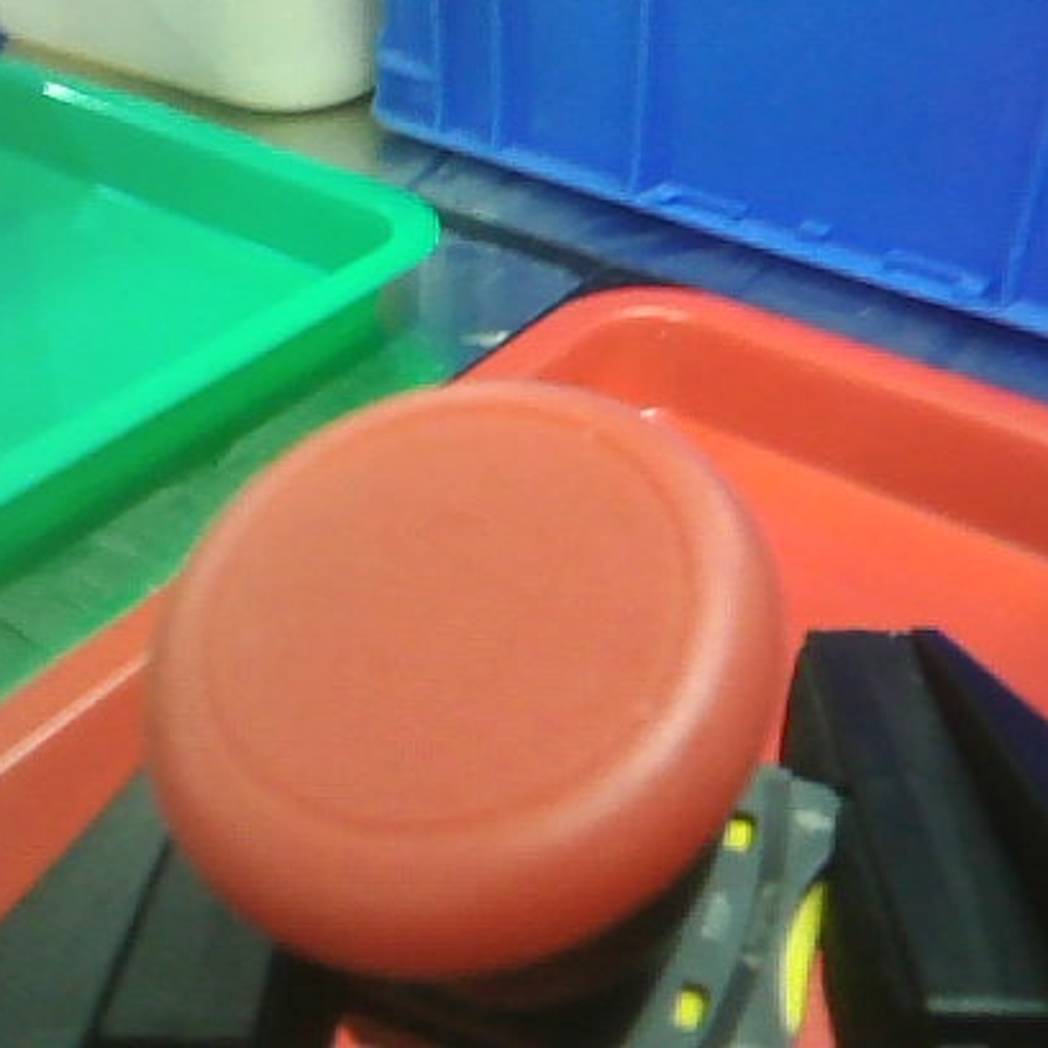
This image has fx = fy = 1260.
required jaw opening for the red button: 39 millimetres.
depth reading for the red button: 75 millimetres.
